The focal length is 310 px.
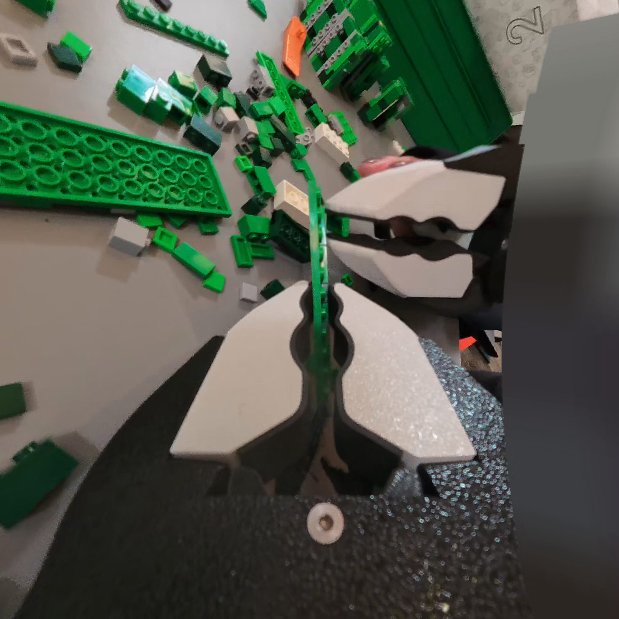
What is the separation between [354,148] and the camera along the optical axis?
0.307 m

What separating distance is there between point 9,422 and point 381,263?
0.133 metres

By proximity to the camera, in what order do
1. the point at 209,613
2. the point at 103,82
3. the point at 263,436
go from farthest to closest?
the point at 103,82
the point at 263,436
the point at 209,613

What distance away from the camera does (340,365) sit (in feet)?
0.349

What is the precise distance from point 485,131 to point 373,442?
55.9 cm

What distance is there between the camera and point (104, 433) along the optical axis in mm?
95

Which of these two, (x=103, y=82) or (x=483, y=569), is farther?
(x=103, y=82)

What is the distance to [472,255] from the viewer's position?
0.170 meters

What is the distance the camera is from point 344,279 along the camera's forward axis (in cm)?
21.0

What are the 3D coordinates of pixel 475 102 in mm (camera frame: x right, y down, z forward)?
(244, -303, 437)

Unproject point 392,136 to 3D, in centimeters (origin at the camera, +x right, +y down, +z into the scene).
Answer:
(11.7, -24.0, 42.0)

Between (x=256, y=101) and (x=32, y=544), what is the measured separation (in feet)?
0.780

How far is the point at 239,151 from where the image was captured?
7.00 inches

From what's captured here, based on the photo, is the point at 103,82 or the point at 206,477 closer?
the point at 206,477

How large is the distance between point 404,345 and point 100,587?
3.11 inches

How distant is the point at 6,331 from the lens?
8.7cm

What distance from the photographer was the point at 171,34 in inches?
6.67

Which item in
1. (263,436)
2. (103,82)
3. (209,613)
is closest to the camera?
(209,613)

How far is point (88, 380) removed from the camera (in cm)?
9.6

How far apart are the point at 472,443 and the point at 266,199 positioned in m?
0.159

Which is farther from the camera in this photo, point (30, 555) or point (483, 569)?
point (30, 555)

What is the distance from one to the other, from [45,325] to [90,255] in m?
0.027

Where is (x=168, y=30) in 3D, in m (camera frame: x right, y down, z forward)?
(-0.073, -0.148, 0.167)
